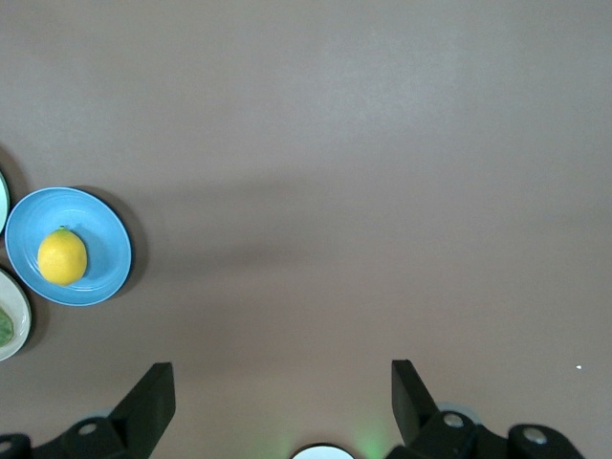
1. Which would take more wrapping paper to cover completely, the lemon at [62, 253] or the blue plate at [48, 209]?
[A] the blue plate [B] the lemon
A
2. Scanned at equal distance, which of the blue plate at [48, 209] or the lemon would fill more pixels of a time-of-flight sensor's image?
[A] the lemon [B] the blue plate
B
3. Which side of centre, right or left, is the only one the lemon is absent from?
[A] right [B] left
A
